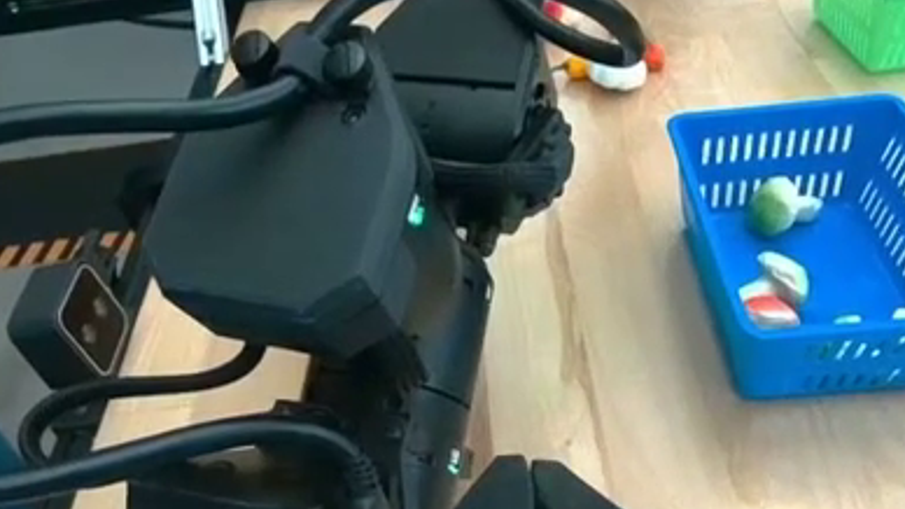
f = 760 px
Input: Compared with the spot now at the image centre, does the blue basket at (903, 246) slip out of the picture later or earlier when the camera turns left?
Output: earlier
Input: Right or left: which direction should I push the blue basket at (903, 246) to widen its gap from the photo's centre line?
Output: right
